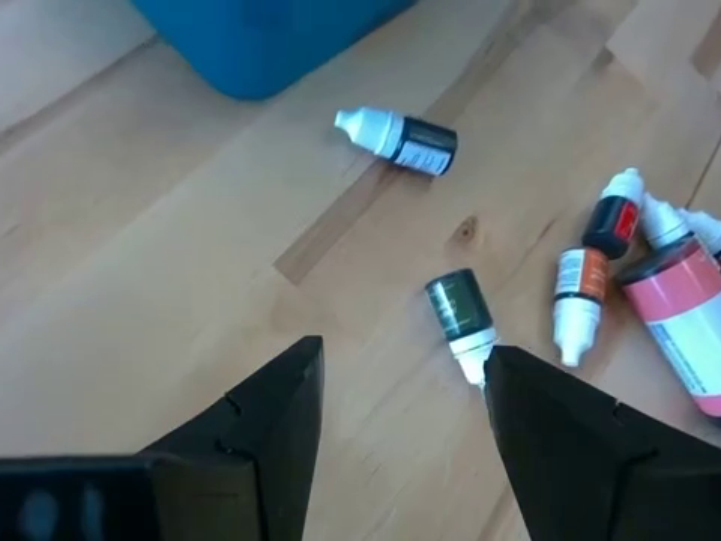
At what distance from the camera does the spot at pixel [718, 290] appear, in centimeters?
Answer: It's roughly 19.0 cm from the lens.
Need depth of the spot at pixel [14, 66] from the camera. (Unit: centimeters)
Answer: 16.8 cm from the camera.
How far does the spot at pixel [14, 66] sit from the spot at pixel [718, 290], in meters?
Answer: Looks like 0.274 m.
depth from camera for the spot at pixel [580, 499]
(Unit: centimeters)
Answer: That's 6.9 cm.
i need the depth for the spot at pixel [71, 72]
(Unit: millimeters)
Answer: It's roughly 173 mm from the lens.
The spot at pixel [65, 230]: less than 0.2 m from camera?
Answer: Yes.
